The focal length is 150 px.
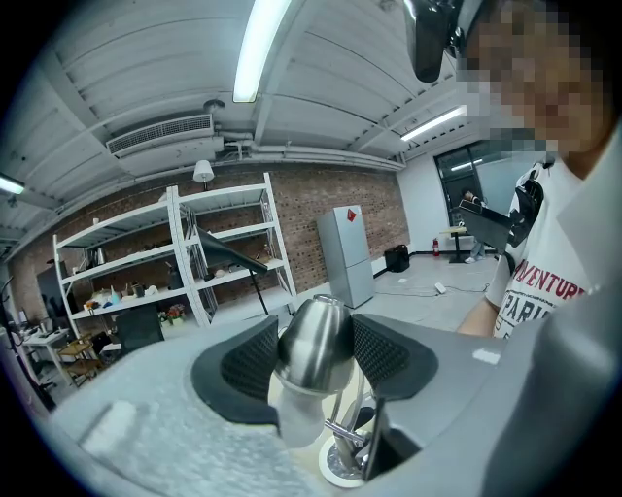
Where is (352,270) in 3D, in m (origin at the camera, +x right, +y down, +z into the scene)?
(0.556, 0.323, 1.968)

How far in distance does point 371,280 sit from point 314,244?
107.0cm

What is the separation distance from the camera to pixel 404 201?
3641 millimetres

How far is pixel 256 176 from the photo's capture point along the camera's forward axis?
6.518 feet

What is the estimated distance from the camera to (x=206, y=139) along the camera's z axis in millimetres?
1198

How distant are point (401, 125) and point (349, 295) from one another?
3058 mm

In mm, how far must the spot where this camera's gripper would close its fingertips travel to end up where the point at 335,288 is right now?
2262

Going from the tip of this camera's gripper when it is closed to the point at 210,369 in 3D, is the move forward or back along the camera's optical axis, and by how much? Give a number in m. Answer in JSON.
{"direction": "back", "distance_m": 0.062}

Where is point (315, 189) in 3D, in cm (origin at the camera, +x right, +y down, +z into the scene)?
(5.8, -98.3, 241.6)

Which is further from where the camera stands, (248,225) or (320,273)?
(320,273)

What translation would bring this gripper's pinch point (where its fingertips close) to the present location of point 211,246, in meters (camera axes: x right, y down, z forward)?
(-0.328, -0.056, 0.304)

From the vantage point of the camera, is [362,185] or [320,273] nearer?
[320,273]

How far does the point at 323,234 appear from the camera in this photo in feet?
7.26

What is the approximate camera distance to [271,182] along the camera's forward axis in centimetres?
208.7

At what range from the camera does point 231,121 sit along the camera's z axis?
1.36m

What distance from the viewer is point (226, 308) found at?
149.5 centimetres

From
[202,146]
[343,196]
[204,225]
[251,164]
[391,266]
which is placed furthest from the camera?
[391,266]

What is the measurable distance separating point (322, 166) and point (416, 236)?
10.620 ft

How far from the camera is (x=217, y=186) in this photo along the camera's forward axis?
68.73 inches

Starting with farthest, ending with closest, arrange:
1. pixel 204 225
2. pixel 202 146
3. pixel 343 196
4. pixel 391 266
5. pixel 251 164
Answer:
1. pixel 391 266
2. pixel 343 196
3. pixel 251 164
4. pixel 204 225
5. pixel 202 146

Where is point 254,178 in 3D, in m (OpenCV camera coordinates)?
(-0.855, -1.023, 1.975)

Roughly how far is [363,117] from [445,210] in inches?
114.26

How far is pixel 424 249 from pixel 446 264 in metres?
1.08

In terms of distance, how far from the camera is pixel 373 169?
314.1cm

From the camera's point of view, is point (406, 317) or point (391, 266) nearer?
point (406, 317)

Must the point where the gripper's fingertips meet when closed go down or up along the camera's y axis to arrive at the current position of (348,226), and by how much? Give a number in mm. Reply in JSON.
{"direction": "up", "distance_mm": 330}

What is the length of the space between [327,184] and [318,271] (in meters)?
1.54
